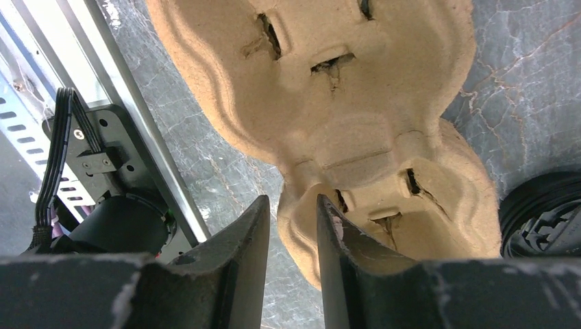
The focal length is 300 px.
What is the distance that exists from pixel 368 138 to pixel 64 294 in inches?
4.32

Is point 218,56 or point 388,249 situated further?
point 218,56

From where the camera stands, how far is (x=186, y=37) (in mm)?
107

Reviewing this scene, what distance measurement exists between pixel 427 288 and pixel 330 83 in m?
0.118

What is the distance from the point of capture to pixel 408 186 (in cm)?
18.1

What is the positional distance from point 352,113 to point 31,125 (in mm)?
257

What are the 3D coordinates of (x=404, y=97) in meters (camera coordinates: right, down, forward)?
(0.044, -0.027, 0.119)

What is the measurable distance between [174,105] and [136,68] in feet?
0.110

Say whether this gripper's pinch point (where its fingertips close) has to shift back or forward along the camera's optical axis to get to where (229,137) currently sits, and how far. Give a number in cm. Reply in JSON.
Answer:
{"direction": "back", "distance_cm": 2.1}

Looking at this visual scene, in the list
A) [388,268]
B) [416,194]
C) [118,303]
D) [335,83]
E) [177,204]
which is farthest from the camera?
[177,204]

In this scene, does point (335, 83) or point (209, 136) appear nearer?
point (335, 83)

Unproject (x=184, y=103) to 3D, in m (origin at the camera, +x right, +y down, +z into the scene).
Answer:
(-0.079, -0.044, 0.210)

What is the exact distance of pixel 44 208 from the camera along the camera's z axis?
0.570 feet

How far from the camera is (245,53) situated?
128mm

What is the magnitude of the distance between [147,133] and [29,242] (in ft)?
0.712

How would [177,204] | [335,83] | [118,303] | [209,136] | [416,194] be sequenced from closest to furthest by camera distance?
[118,303], [335,83], [416,194], [209,136], [177,204]

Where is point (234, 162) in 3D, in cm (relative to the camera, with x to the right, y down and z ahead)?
(-4.7, -0.3, 23.2)

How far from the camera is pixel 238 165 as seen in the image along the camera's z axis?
234mm

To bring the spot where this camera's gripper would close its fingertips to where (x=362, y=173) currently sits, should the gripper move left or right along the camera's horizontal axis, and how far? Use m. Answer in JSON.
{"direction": "right", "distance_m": 0.031}

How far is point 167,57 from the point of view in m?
0.194

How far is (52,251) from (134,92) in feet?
0.370

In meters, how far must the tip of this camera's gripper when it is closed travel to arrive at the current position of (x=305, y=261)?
0.036

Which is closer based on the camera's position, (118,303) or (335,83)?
(118,303)

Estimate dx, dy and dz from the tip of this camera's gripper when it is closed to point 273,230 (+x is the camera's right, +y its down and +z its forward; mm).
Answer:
(-18, 40, 118)

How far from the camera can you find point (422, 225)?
0.595 feet

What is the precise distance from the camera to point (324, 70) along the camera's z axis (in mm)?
149

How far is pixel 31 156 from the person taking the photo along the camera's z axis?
9.82 inches
